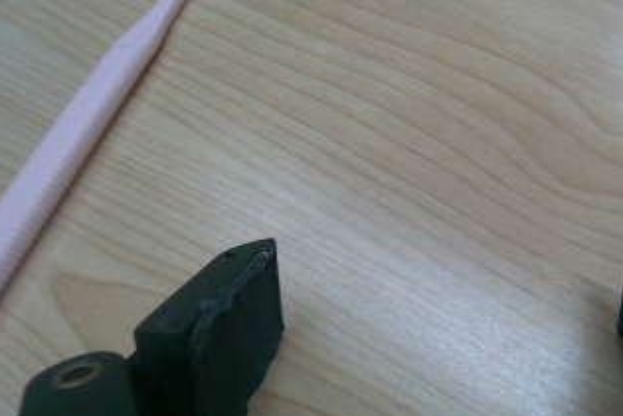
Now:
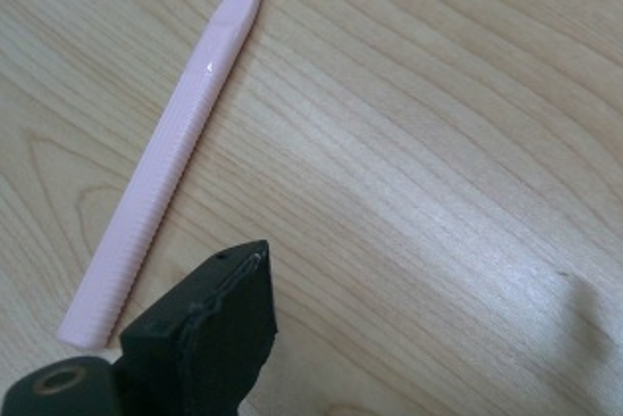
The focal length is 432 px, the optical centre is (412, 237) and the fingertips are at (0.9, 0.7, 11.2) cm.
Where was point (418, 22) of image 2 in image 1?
[315, 38]
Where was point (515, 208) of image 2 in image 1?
[413, 178]
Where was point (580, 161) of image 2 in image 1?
[471, 132]
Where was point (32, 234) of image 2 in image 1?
out of view
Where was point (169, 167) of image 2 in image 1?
[57, 167]
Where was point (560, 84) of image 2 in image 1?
[447, 74]
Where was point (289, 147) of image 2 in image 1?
[190, 148]
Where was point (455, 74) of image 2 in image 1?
[351, 74]
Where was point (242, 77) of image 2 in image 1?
[144, 94]
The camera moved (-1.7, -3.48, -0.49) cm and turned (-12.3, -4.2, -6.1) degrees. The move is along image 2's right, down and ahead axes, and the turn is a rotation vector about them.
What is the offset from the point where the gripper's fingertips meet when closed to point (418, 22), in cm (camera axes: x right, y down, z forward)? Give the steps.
Same point in image 1: (315, 38)
Lens distortion: small
Without the rotation = (315, 38) rotated by (12.3, 4.2, 6.1) degrees = (366, -94)
Parallax in y = -94 - 22 = -116 px
Pixels from centre = -94 - 237 = -331 px
Depth = (focal length * move down - pixels from centre * move ahead) / parallax = (432 * (-3.48) - (-331) * (-0.49)) / (-116) = (-1503.36 - 162.19) / (-116) = -1665.55 / (-116) = 14.4 cm
Right of the camera = (x - centre x) * depth / focal length = (418 - 412) * 14.4 / 432 = 0.2 cm
Down from the camera = (y - centre y) * depth / focal length = (22 - 237) * 14.4 / 432 = -7.2 cm
From the fingertips = (right, down, depth) - fingertips = (0.2, -7.2, 14.4) - (0.9, 0.7, 11.2) = (-0.7, -7.9, 3.2) cm
Between the fingers? no
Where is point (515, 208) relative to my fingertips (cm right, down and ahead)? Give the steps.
Same point in image 1: (413, 178)
Lens distortion: small
Without the rotation = (413, 178) rotated by (12.3, 4.2, 6.1) degrees = (458, 81)
Parallax in y = 81 - 208 = -127 px
Pixels from centre = 81 - 237 = -156 px
Depth = (focal length * move down - pixels from centre * move ahead) / parallax = (432 * (-3.48) - (-156) * (-0.49)) / (-127) = (-1503.36 - 76.44) / (-127) = -1579.8 / (-127) = 12.4 cm
Right of the camera = (x - centre x) * depth / focal length = (515 - 412) * 12.4 / 432 = 3.0 cm
Down from the camera = (y - centre y) * depth / focal length = (208 - 237) * 12.4 / 432 = -0.8 cm
From the fingertips = (right, down, depth) - fingertips = (3.0, -0.8, 12.4) - (0.9, 0.7, 11.2) = (2.1, -1.5, 1.2) cm
Between the fingers? no
